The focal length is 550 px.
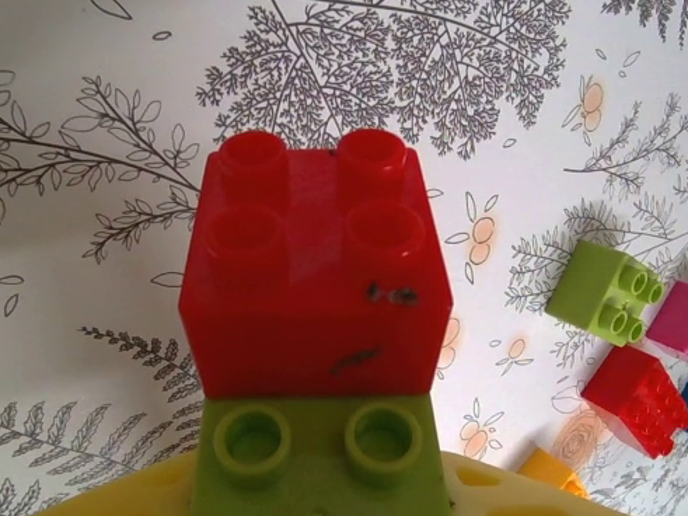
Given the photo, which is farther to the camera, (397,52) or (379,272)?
(397,52)

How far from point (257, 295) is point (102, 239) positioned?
69 mm

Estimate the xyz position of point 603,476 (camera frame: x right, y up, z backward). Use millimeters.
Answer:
(140, -118, -297)

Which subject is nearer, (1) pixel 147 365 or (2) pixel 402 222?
(2) pixel 402 222

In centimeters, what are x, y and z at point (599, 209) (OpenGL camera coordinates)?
(9.8, 1.8, -21.8)

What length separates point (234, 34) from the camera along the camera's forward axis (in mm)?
121

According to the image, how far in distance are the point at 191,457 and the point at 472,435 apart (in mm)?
157

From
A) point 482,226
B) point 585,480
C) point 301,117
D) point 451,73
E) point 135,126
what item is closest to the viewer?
point 135,126

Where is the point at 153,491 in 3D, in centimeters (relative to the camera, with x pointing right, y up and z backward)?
(-2.7, -3.3, -7.4)

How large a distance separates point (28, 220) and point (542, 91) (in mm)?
154

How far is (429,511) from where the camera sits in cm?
6.4

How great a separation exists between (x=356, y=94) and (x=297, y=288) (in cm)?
9.1

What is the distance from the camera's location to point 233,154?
0.246ft

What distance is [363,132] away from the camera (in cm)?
8.0

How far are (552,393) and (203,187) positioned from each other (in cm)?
21.1

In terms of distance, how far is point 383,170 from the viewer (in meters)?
0.075

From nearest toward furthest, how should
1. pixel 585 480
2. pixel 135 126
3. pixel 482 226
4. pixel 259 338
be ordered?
1. pixel 259 338
2. pixel 135 126
3. pixel 482 226
4. pixel 585 480

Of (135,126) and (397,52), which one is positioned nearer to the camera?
(135,126)

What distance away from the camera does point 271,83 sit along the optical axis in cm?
12.9

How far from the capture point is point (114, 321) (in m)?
0.124

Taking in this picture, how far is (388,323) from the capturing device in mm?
65

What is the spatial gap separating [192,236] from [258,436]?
0.090 feet

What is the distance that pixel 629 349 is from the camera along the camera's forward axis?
253 mm
